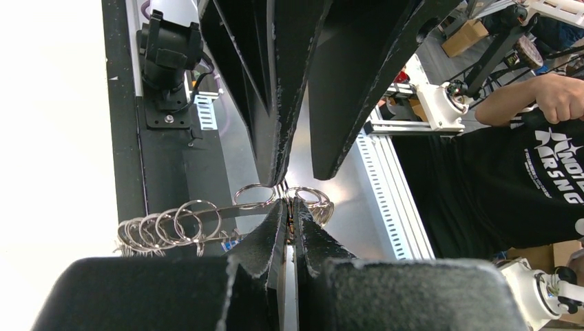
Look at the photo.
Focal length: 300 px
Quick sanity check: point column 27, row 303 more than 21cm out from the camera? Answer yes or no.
Yes
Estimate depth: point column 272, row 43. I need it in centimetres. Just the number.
9.1
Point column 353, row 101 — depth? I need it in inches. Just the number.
4.8
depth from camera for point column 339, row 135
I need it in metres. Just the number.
0.135
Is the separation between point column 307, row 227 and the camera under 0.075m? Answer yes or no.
No
